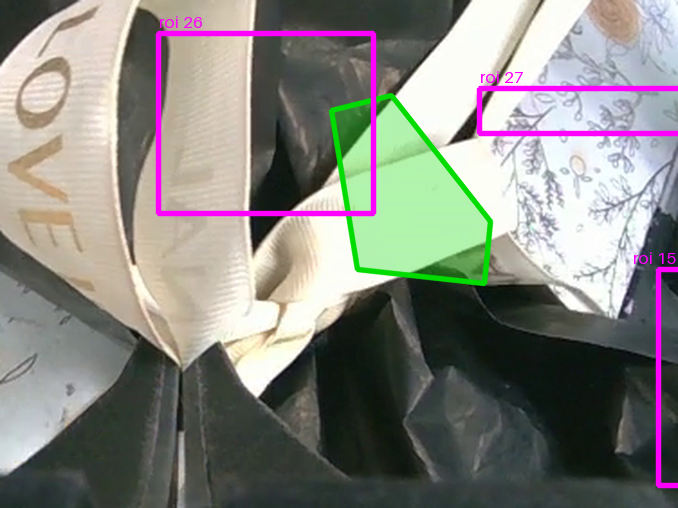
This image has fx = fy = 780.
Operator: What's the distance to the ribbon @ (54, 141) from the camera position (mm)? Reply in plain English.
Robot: In this image, the depth of the ribbon @ (54, 141) is roughly 94mm.
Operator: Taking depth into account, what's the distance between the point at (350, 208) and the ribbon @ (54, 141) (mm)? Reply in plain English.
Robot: The point at (350, 208) and the ribbon @ (54, 141) sit about 70mm from each other.
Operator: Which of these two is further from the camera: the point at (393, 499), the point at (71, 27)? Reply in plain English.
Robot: Between the point at (393, 499) and the point at (71, 27), the more distant from the lens is the point at (71, 27).
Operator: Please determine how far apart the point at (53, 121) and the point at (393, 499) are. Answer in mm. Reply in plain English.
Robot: A string stretched from the point at (53, 121) to the point at (393, 499) would measure 77mm.
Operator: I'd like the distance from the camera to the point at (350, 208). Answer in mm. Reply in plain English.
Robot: Along the camera's viewing axis, the point at (350, 208) is 153mm out.
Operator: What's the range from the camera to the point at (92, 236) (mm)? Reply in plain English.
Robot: The range from the camera to the point at (92, 236) is 98mm.
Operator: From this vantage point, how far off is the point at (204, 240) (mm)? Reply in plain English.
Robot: The point at (204, 240) sits 113mm from the camera.
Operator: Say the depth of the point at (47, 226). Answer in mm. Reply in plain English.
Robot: The depth of the point at (47, 226) is 100mm.
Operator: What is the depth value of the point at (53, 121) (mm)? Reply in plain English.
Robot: The camera sees the point at (53, 121) at a depth of 95mm.
